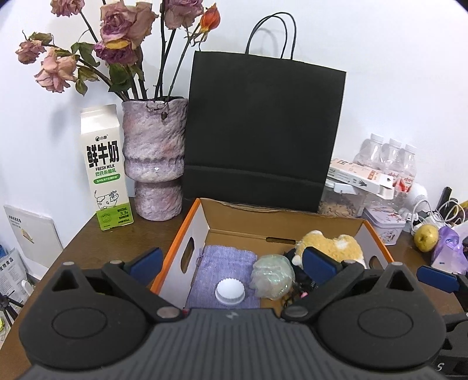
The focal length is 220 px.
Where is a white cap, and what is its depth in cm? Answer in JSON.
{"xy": [230, 291], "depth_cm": 27.3}
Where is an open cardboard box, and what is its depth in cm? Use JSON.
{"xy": [281, 218], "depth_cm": 38.4}
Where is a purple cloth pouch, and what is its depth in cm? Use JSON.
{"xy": [224, 263], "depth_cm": 32.4}
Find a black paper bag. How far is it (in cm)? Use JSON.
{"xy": [263, 131], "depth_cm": 33.9}
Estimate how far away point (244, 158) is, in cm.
36.2
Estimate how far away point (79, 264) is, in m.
0.287
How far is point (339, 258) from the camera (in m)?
0.260
